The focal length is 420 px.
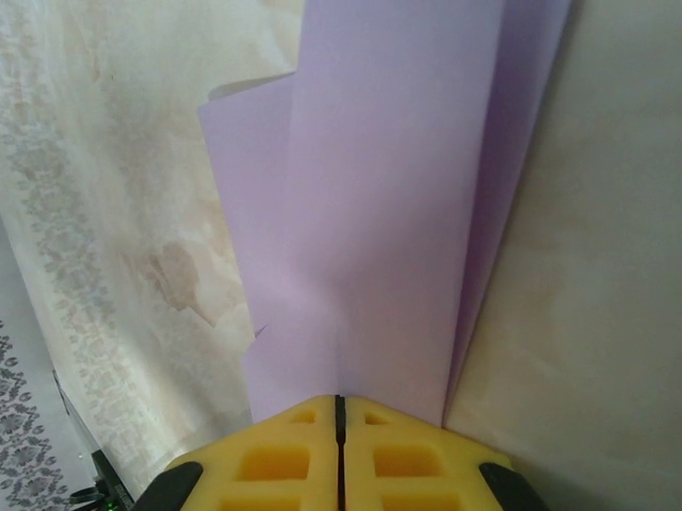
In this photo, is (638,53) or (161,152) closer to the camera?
(638,53)

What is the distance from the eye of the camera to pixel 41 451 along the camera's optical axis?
2.069 ft

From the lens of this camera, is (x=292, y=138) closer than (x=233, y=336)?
Yes

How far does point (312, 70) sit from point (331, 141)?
12mm

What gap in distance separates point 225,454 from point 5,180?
0.443 meters

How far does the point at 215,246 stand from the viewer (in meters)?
0.117

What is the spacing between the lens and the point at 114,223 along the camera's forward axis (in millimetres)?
181

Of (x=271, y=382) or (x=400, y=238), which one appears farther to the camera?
(x=271, y=382)

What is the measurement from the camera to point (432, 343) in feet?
0.234

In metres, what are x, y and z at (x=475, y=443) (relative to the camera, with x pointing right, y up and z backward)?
(0.022, -0.030, -0.069)

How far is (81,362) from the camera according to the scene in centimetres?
38.0

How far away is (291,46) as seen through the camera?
7.4 centimetres

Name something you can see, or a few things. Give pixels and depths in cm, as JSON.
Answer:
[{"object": "paper plane", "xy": [384, 203], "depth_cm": 7.0}]

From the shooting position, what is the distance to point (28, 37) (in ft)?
0.629

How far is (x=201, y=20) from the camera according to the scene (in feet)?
0.298

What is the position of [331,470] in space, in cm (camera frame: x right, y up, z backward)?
(-0.1, -3.1, -6.2)

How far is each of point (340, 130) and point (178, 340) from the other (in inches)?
4.95

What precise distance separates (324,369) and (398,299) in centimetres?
3.0
